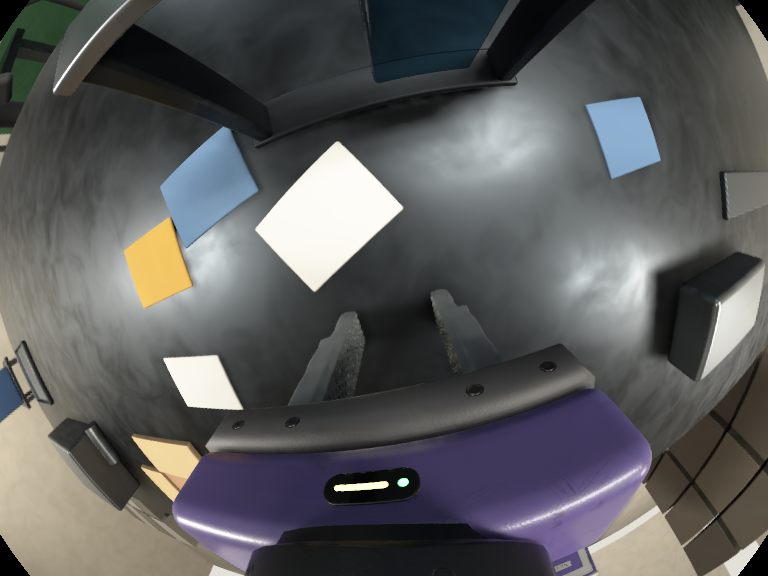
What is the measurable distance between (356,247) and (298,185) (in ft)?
0.18

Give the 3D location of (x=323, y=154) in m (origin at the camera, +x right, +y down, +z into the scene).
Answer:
(-0.037, -0.082, 0.153)

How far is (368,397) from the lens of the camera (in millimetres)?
73

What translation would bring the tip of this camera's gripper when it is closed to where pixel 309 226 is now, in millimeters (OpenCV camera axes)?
(-56, -59, -18)

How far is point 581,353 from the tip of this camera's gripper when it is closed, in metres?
0.17

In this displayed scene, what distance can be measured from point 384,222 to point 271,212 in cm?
7.4

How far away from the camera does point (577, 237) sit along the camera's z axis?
0.16 meters

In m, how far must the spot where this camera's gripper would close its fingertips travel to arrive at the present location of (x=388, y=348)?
0.03

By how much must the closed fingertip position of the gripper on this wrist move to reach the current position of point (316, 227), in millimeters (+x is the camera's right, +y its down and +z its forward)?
(-51, -58, -18)

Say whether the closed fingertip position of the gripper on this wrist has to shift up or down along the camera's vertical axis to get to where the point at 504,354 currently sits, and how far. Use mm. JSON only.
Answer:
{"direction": "down", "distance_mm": 31}

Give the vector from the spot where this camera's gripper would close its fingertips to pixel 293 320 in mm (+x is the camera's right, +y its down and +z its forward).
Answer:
(-73, 3, 4)

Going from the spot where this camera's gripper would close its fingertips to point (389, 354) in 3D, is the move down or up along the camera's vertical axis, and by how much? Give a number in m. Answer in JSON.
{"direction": "down", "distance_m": 0.028}

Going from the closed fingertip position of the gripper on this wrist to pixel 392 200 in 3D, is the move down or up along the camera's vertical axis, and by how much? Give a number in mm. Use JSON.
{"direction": "up", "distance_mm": 73}

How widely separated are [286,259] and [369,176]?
75 millimetres

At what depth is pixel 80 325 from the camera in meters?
0.21

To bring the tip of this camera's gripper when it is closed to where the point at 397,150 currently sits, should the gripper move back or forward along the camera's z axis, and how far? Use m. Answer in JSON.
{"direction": "back", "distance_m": 0.031}

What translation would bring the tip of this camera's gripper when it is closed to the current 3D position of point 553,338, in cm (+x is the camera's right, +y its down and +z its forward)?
(12.5, 2.0, 0.2)

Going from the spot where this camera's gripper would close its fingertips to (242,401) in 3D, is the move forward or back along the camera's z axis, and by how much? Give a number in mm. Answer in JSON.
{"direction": "forward", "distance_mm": 31}

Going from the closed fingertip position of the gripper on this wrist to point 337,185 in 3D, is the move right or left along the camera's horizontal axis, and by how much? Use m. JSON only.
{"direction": "left", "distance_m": 0.037}

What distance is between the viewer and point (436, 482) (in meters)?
0.04
